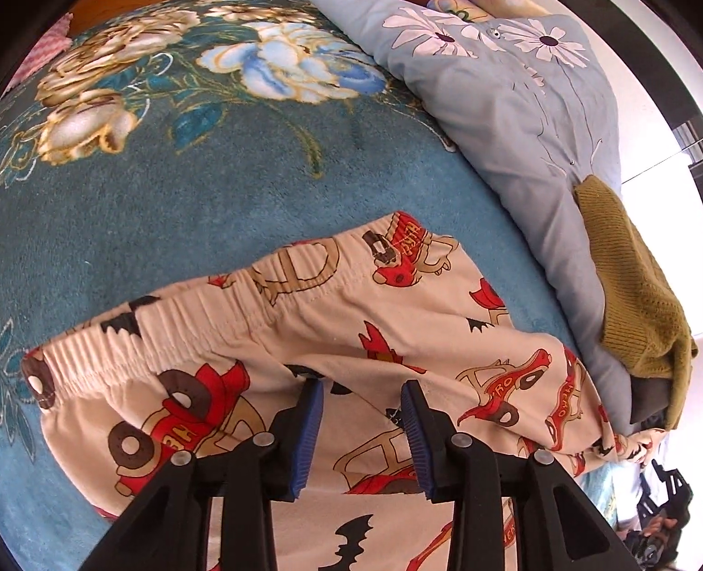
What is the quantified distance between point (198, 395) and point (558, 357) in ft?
0.75

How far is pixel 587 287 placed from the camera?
20.5cm

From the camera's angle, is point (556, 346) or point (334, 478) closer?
point (334, 478)

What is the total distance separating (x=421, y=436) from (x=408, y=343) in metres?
0.05

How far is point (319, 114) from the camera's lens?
18.8cm

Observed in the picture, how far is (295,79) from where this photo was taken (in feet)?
0.64

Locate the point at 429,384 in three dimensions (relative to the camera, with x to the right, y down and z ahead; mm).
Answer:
(36, 45, 120)

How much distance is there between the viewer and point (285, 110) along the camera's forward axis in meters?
0.18

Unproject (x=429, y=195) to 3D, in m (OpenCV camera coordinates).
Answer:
(0.058, -0.069, 0.199)

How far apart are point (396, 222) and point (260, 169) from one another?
86 millimetres

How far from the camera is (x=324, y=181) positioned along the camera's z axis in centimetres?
16.5

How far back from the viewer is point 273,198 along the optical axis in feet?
0.48

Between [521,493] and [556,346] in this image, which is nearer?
[521,493]

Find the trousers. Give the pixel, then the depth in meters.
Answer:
(309, 320), 0.115 meters

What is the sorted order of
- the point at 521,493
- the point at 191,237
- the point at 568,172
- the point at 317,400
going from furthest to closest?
the point at 568,172, the point at 191,237, the point at 317,400, the point at 521,493

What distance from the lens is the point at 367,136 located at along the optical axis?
7.78 inches

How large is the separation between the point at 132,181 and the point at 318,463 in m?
0.18

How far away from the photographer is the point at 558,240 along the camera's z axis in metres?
0.21
